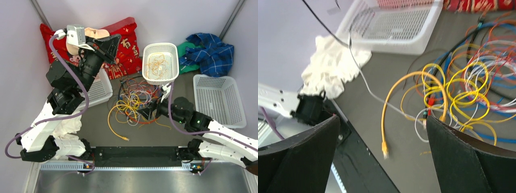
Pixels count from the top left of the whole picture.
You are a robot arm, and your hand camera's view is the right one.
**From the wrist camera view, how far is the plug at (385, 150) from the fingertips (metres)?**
0.271 meters

